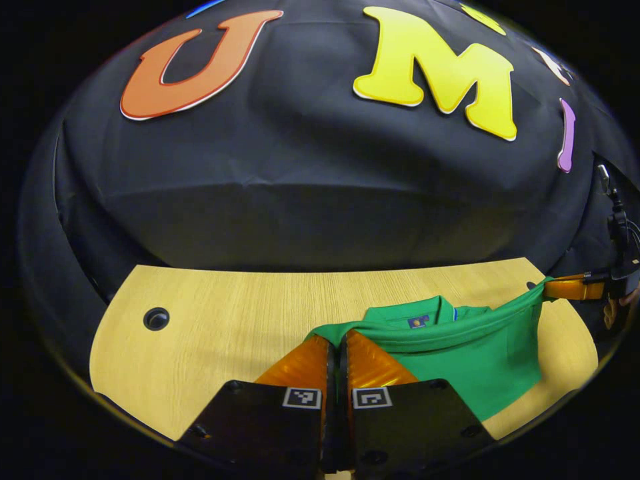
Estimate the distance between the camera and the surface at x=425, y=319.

0.287 metres.

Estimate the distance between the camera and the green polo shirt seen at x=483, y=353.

0.197 metres.

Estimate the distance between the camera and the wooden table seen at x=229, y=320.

0.275 metres.

